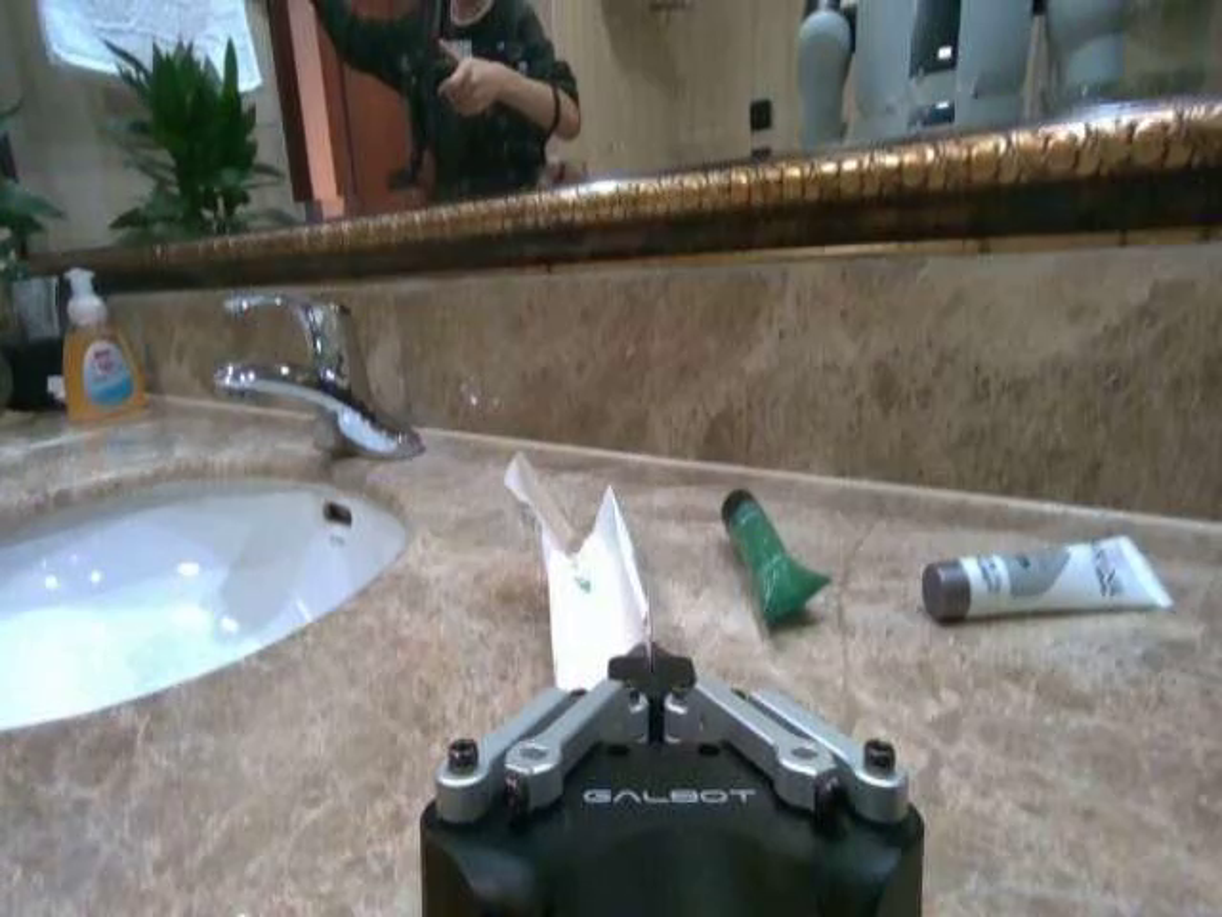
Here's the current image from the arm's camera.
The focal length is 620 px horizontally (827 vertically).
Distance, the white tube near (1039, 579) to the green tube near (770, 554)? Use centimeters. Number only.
12.7
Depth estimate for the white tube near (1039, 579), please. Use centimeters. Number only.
29.8
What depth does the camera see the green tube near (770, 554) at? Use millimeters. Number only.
331
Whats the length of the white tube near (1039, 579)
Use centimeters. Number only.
11.7
